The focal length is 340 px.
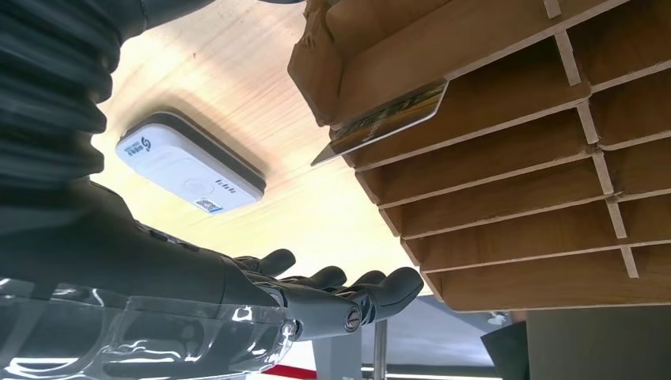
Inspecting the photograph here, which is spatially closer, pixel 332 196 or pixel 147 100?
pixel 147 100

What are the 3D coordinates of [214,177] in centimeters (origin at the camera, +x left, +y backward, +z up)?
(11.4, -32.2, 1.6)

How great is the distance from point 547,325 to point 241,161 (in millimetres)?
303

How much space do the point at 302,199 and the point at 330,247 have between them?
13.4 cm

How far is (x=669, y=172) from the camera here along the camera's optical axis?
122 mm

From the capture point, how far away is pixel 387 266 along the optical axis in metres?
0.550

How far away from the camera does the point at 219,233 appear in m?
0.498

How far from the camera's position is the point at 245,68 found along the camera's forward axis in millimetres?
251

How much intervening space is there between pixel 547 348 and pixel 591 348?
28mm

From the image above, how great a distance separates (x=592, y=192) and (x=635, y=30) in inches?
2.24

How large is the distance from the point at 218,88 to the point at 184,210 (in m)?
0.232

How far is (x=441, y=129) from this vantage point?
5.30 inches

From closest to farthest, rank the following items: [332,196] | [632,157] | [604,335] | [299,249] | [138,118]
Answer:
[632,157]
[604,335]
[138,118]
[332,196]
[299,249]

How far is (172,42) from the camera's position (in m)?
0.238

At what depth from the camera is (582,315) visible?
0.258 m

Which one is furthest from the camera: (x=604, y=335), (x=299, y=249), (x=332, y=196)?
(x=299, y=249)

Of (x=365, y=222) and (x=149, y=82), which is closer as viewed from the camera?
(x=149, y=82)

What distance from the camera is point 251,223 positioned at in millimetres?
464

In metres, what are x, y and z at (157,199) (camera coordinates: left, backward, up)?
(0.224, -0.428, -0.007)

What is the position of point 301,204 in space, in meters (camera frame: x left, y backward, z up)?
(0.040, -0.410, -0.012)

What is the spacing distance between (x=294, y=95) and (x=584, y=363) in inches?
11.29

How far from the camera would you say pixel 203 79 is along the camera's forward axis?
0.263 m
